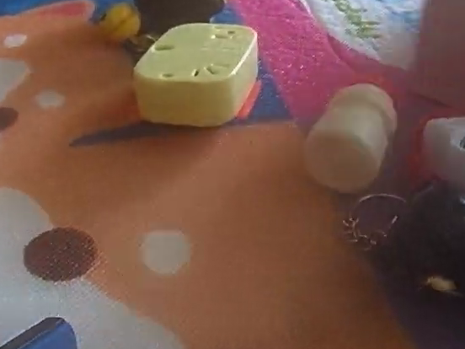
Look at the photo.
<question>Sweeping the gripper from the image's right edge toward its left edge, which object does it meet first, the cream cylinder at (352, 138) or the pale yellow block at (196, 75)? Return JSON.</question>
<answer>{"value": "the cream cylinder"}</answer>
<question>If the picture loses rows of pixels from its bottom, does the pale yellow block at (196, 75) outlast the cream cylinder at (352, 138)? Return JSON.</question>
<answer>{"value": "yes"}</answer>
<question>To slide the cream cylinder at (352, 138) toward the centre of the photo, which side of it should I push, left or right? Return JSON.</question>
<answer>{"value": "right"}</answer>
